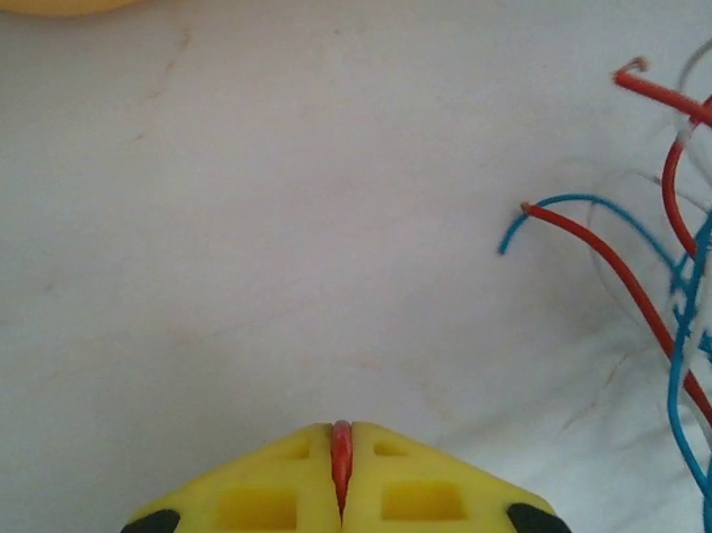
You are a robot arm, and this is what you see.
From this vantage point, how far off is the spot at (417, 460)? It's about 7.7 cm away.
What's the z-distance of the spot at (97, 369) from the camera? It's 11.0 cm away.
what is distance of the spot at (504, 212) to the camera It's roughly 15.6 cm from the lens.
